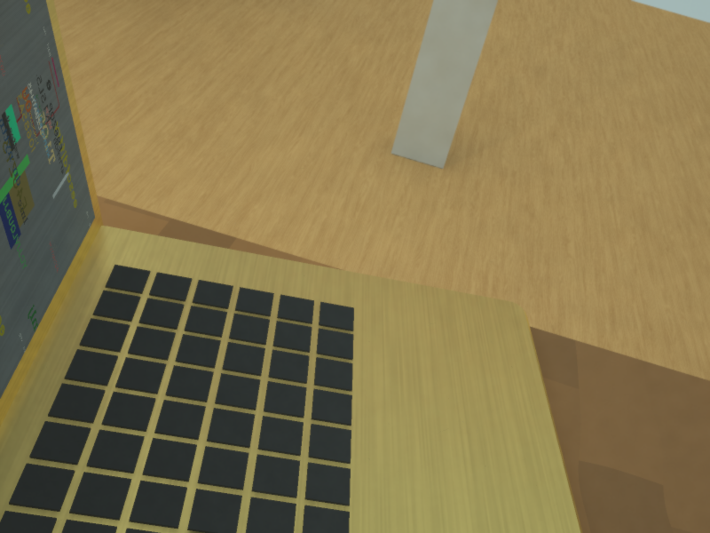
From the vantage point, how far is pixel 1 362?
0.274m

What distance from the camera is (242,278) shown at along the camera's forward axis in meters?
0.370

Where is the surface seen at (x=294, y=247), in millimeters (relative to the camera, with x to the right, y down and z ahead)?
(-125, -39, 1621)

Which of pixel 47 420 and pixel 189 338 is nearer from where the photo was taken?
pixel 47 420

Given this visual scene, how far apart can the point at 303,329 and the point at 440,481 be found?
9.2 centimetres

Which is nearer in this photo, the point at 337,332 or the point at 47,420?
the point at 47,420

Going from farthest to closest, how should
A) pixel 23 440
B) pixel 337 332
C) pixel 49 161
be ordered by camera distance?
1. pixel 337 332
2. pixel 49 161
3. pixel 23 440

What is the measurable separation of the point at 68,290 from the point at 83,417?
0.239 feet

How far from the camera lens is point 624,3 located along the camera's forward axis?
12.794 feet

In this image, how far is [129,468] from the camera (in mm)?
271

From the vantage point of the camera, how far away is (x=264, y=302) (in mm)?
358

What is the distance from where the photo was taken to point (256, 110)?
6.832 ft

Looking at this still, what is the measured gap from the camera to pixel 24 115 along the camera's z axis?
0.953 ft

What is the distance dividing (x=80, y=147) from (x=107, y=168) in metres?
1.426

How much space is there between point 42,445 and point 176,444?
0.045 meters

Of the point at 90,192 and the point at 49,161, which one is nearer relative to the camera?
the point at 49,161

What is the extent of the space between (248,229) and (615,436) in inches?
52.44

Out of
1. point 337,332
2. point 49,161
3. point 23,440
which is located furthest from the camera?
point 337,332

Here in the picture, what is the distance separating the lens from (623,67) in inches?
121.24

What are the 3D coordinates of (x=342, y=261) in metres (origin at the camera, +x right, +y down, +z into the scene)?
(-0.026, -0.010, 1.618)

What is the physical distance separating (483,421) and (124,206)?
0.218 m

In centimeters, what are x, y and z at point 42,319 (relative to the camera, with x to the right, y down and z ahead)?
(-12.3, 2.1, 31.0)

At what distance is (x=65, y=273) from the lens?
33.2 cm
